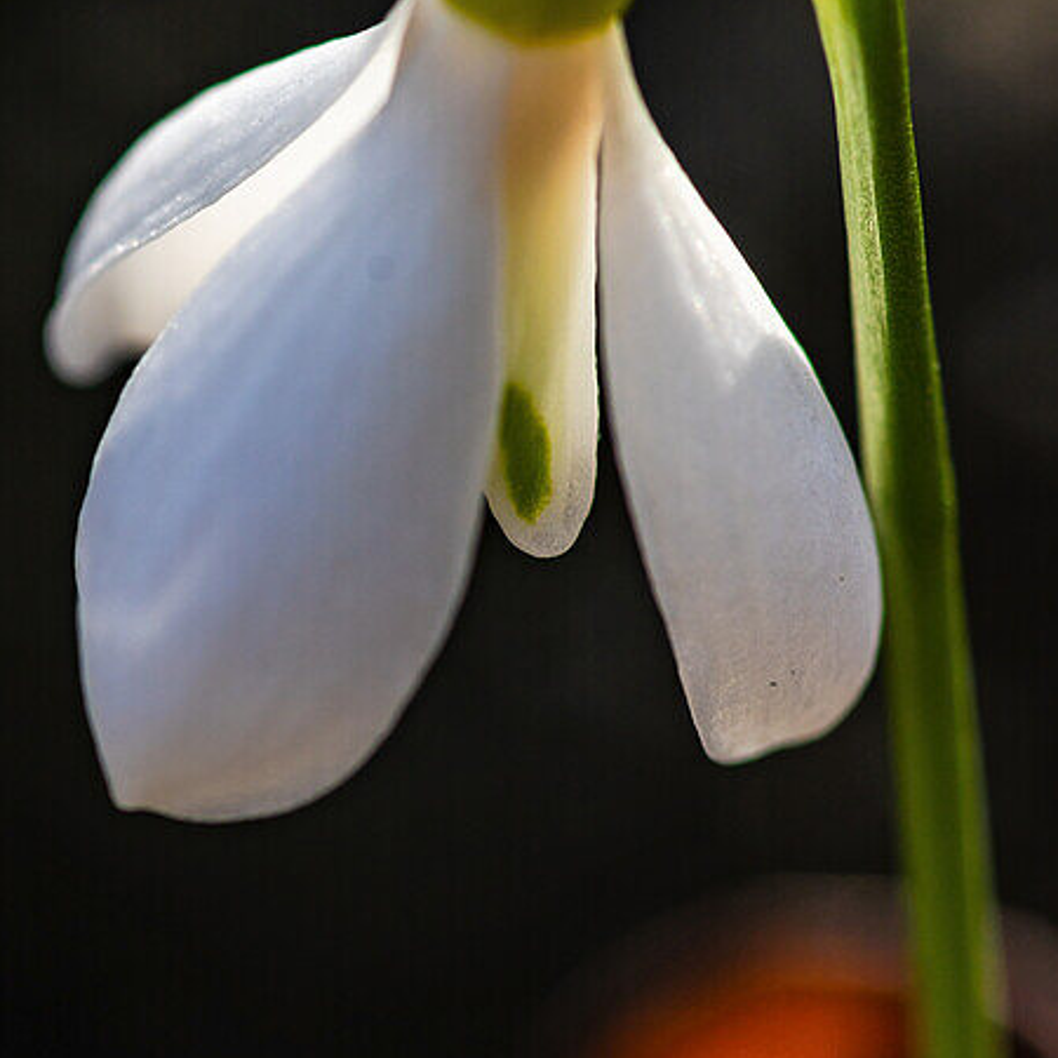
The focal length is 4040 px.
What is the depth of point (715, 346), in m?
0.12
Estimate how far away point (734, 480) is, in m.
0.12
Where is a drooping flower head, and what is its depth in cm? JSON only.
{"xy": [443, 363], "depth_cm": 11.9}
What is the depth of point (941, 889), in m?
0.14
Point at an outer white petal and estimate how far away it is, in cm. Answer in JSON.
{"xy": [304, 464], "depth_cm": 11.7}
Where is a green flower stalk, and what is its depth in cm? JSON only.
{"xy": [913, 485], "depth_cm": 12.7}
